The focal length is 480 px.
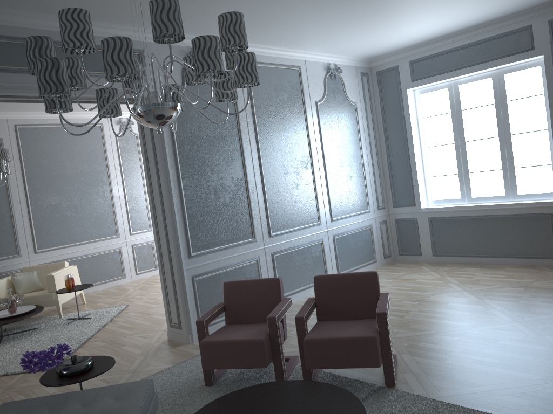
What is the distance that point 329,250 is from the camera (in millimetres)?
5647

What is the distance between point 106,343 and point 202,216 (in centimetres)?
155

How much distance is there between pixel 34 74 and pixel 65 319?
4.42 meters

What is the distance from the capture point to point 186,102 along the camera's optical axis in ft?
14.3

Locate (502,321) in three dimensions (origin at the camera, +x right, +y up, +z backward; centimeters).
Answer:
(177, -96, -376)

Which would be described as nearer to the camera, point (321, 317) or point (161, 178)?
point (321, 317)

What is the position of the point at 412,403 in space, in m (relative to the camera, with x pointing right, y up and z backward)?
(0.75, -1.14, -2.65)

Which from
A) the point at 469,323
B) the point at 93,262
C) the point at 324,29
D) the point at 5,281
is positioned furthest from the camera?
the point at 93,262

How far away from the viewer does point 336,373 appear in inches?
126

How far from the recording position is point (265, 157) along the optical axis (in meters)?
5.01

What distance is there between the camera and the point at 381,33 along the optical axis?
5.15 meters

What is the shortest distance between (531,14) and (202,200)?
12.9ft

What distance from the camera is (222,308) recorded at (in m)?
3.54

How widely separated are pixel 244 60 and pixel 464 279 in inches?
157

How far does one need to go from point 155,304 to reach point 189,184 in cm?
225

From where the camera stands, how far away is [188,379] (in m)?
3.40

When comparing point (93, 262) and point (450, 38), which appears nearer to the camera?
point (450, 38)

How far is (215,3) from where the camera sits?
12.1 ft

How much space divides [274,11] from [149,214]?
492cm

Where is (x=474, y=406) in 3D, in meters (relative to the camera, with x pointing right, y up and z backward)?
(1.06, -1.11, -2.55)

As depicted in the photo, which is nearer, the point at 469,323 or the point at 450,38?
the point at 469,323

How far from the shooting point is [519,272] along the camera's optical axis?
16.8 ft

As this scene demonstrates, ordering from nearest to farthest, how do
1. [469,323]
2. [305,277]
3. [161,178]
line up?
[469,323] < [161,178] < [305,277]
